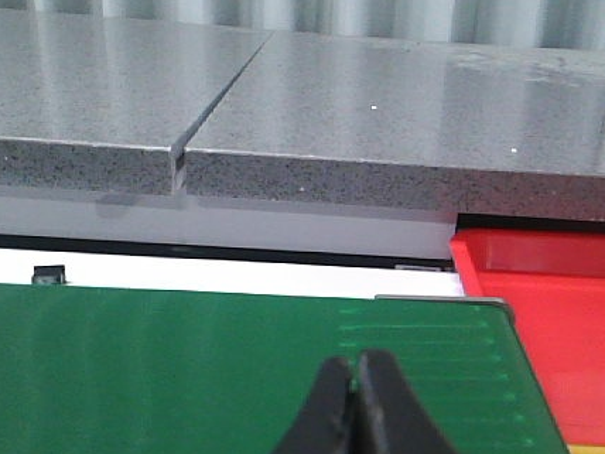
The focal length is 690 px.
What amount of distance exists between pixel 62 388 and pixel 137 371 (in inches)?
1.24

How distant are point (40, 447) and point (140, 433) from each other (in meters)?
0.037

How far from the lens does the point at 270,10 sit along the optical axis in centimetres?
109.1

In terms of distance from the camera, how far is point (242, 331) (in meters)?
0.356

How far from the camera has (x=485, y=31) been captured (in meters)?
1.074

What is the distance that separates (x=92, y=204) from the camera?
1.862ft

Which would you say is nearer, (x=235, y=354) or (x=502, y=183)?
(x=235, y=354)

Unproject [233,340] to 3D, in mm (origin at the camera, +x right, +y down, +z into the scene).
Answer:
(-34, 56, 350)

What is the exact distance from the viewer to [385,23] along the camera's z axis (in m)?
1.096

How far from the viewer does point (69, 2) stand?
1.143m

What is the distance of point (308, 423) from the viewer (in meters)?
0.090

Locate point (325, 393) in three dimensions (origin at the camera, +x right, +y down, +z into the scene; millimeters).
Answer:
(3, 23, 97)

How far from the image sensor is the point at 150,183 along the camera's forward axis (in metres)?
0.543

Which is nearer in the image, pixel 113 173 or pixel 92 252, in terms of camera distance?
pixel 113 173

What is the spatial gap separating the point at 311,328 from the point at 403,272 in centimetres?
22.2

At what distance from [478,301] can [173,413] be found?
0.592 feet

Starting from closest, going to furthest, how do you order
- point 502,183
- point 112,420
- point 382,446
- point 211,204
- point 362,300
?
point 382,446 → point 112,420 → point 362,300 → point 502,183 → point 211,204

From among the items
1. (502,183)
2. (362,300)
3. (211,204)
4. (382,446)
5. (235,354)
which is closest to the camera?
(382,446)

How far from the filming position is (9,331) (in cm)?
35.3

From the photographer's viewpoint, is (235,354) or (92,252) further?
(92,252)

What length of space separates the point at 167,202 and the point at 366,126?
18.4cm

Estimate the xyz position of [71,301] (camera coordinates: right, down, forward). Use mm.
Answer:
(-121, 39, 379)

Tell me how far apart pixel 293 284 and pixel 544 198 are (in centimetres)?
20.6
